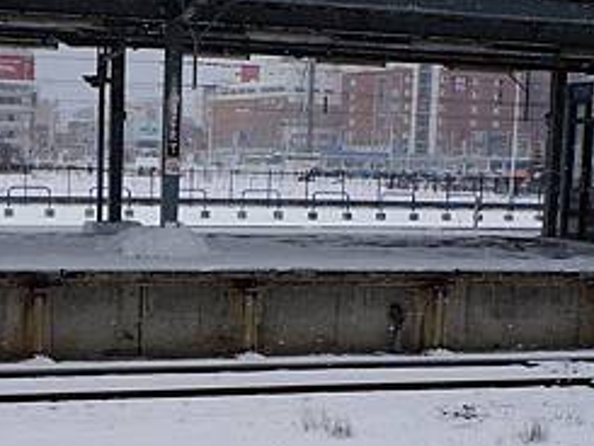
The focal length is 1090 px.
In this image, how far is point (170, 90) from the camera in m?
16.2

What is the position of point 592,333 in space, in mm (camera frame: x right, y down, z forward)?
(3894, 1480, 14825)

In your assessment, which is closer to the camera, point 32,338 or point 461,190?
point 32,338

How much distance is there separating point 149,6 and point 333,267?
5258 mm

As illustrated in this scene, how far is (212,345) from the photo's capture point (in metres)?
12.9

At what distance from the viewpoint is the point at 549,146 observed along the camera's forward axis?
2521 centimetres

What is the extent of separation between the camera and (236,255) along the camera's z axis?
677 inches

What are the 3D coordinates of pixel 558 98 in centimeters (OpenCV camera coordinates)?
(558, -265, 2438)

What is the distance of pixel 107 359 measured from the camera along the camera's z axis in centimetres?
1245

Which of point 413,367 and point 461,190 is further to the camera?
point 461,190

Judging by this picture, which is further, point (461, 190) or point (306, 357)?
point (461, 190)

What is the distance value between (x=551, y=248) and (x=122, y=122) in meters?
8.87

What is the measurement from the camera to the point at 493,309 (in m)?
14.3

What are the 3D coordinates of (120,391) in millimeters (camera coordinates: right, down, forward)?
(-1734, 1653, 10477)

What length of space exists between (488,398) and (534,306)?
3.35m

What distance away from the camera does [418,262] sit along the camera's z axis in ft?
55.9

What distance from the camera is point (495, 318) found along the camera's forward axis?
47.0 feet

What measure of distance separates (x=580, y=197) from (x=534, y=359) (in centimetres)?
1152

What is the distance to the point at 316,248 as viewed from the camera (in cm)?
2020

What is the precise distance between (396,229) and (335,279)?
15555mm

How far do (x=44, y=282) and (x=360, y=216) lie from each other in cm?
2752
